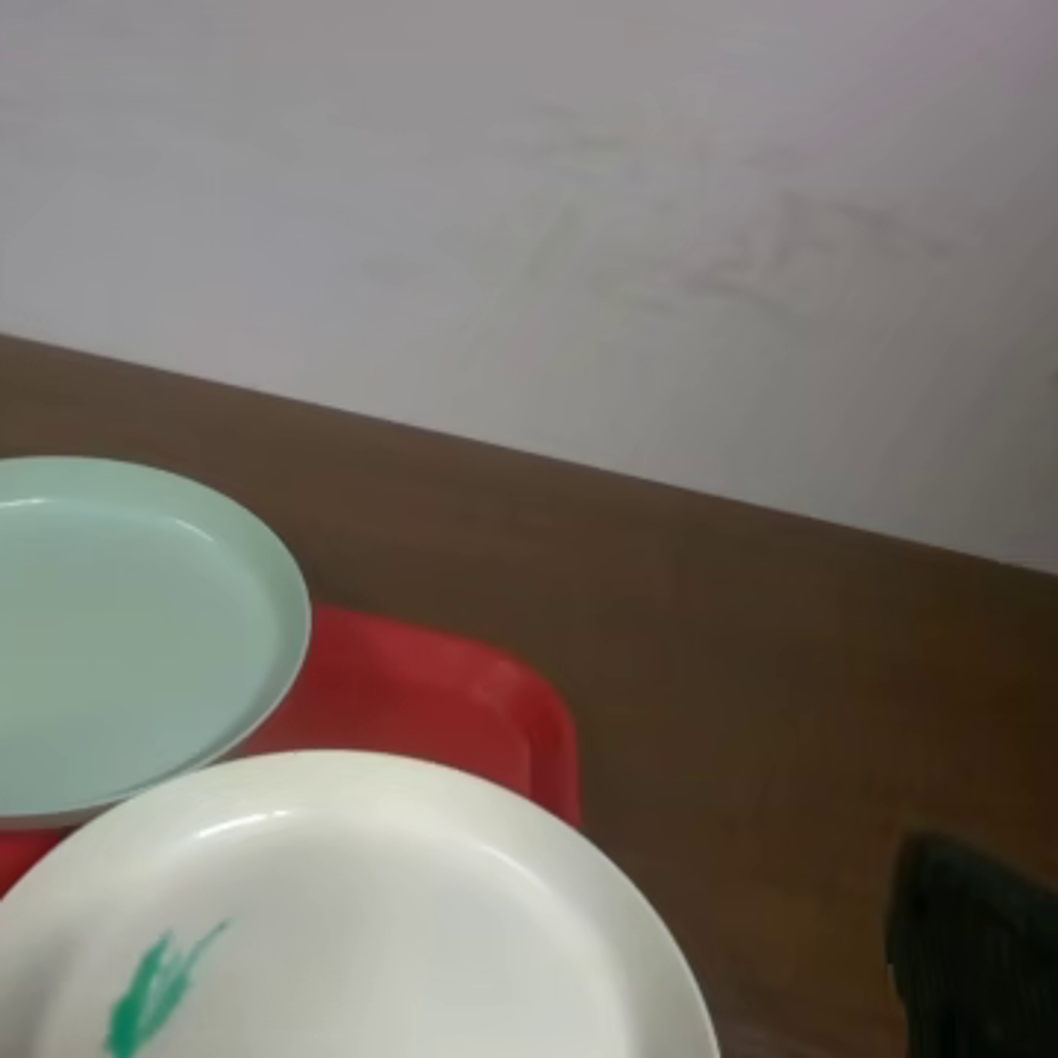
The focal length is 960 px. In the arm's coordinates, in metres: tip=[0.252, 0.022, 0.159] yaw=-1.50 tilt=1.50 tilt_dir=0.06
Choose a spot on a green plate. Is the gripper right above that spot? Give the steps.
Green plate: at (24, 633)
Going straight down, the gripper lands: below the picture
Offset right in the picture ≈ -0.127 m
Offset up in the picture ≈ 0.232 m
Picture right, in the arm's axes = (cos(yaw), sin(yaw)) = (cos(-1.50), sin(-1.50)) = (0.071, -0.997)
Picture up, in the arm's axes = (-sin(yaw), cos(yaw)) = (0.997, 0.071)
Move = offset right * picture right + offset up * picture up = -0.127 * (0.071, -0.997) + 0.232 * (0.997, 0.071) = (0.222, 0.143) m
Target = tip + move = (0.252, 0.022) + (0.222, 0.143) = (0.474, 0.165) m
Length of the move = sqrt(0.222^2 + 0.143^2) = 0.264 m
Lined up (within 0.02 m)? 0.264 >= 0.02, so no
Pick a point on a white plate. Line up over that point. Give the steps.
White plate: at (318, 912)
Going straight down, the gripper lands: below the picture
Offset right in the picture ≈ -0.002 m
Offset up in the picture ≈ 0.123 m
Picture right, in the arm's axes = (cos(yaw), sin(yaw)) = (cos(-1.50), sin(-1.50)) = (0.071, -0.997)
Picture up, in the arm's axes = (-sin(yaw), cos(yaw)) = (0.997, 0.071)
Move = offset right * picture right + offset up * picture up = -0.002 * (0.071, -0.997) + 0.123 * (0.997, 0.071) = (0.122, 0.011) m
Target = tip + move = (0.252, 0.022) + (0.122, 0.011) = (0.374, 0.033) m
Length of the move = sqrt(0.122^2 + 0.011^2) = 0.122 m
Lined up to begin with (within 0.02 m)? 0.122 >= 0.02, so no
